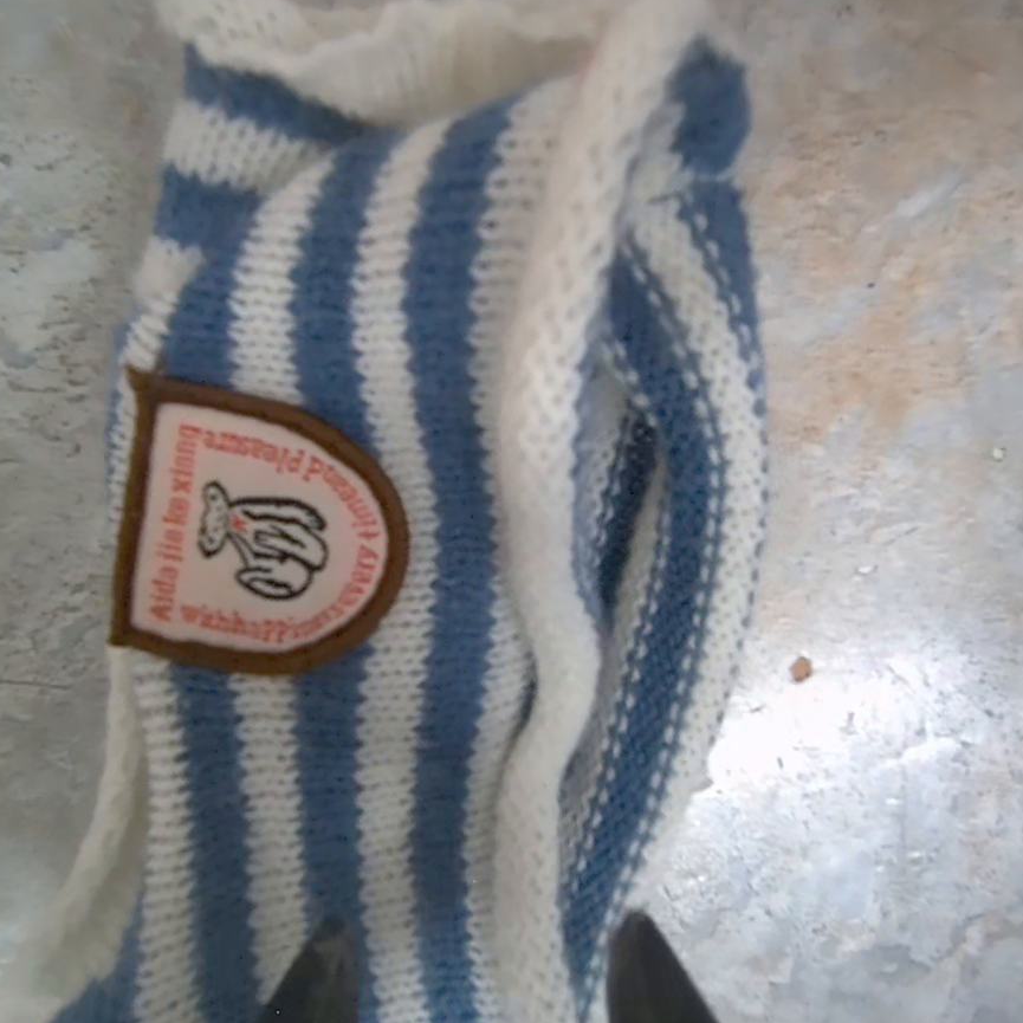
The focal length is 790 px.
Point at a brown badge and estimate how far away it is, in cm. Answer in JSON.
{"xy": [264, 533], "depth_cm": 10.6}
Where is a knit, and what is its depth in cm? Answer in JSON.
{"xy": [406, 785], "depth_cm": 11.2}
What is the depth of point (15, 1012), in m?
0.132
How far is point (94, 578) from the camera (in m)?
0.125
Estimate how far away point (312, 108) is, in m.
0.111
